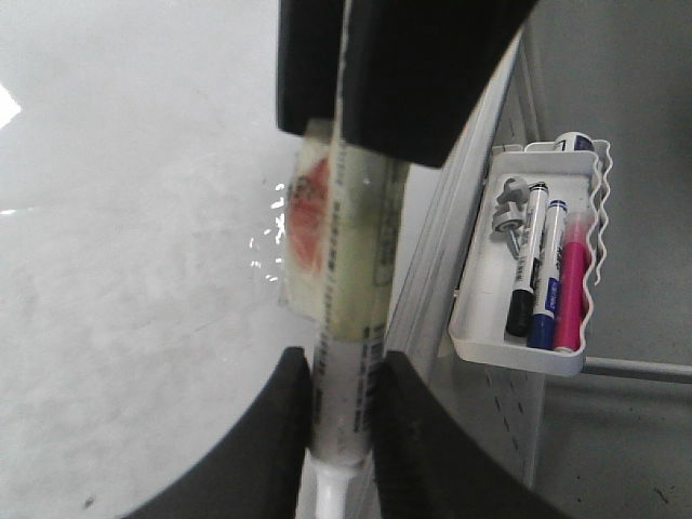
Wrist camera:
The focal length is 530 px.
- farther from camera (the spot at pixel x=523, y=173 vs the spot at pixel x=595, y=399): the spot at pixel x=595, y=399
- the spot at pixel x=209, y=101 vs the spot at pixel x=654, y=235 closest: the spot at pixel x=209, y=101
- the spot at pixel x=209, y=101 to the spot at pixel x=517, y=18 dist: 0.17 m
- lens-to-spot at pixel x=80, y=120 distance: 0.19 m
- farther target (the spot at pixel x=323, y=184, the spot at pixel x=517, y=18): the spot at pixel x=323, y=184
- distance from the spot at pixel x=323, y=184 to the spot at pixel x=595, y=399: 1.18 m
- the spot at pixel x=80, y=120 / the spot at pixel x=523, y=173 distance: 0.40 m
